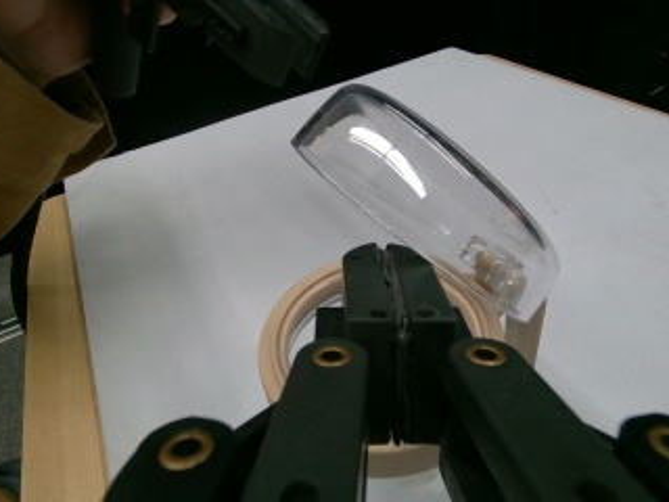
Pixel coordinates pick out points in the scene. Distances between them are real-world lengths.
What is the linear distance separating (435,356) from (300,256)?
250 millimetres

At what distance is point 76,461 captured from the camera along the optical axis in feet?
0.771

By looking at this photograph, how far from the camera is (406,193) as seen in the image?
0.148 m

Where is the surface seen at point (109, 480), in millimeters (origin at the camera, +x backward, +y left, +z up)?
(-216, 106, -108)

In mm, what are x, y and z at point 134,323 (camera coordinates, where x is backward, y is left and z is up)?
(-291, 127, -46)

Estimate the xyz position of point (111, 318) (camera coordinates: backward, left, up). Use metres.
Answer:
(-0.295, 0.143, -0.044)

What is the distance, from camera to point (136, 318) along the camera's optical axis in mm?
292

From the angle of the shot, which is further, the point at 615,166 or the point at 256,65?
the point at 615,166

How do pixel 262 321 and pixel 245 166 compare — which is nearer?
pixel 262 321

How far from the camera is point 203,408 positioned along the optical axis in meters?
0.238

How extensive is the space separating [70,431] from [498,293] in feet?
0.776

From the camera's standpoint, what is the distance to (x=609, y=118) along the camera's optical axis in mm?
410

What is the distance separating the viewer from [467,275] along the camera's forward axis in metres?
0.151

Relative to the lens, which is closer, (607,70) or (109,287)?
(109,287)

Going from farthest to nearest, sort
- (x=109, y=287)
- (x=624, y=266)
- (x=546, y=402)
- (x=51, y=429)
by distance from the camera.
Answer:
(x=109, y=287) → (x=624, y=266) → (x=51, y=429) → (x=546, y=402)

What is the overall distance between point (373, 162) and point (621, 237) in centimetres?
23.0

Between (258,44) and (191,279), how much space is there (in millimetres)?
183

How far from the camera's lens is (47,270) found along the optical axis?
1.158 ft

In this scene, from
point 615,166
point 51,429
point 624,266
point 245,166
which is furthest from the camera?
point 245,166

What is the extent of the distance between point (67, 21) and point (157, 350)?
0.176m

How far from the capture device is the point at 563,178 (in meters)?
0.350

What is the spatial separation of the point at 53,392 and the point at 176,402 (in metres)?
0.086

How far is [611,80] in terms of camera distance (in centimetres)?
149.9
